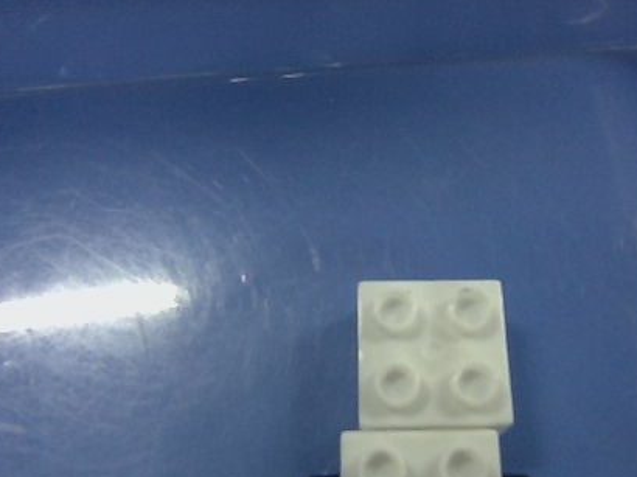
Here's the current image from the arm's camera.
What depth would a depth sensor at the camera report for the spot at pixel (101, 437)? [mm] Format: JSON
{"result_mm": 168}

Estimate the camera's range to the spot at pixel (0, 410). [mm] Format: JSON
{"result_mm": 172}

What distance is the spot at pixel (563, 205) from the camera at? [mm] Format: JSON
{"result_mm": 185}

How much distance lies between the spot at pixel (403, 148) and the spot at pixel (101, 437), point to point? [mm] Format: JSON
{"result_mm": 104}

